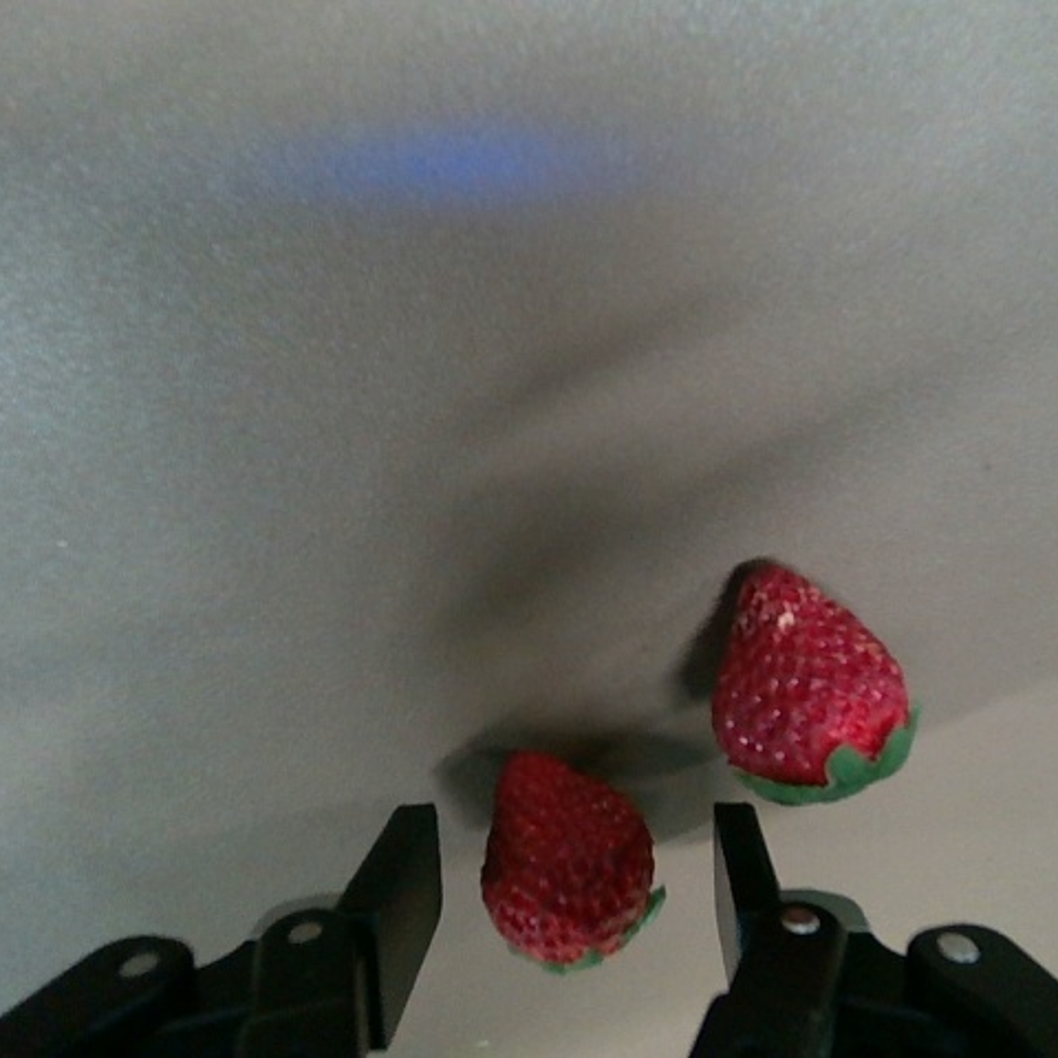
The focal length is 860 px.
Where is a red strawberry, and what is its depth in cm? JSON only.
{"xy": [569, 860], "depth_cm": 13.9}
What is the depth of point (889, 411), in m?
0.128
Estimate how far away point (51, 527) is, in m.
0.127
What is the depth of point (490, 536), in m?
0.133
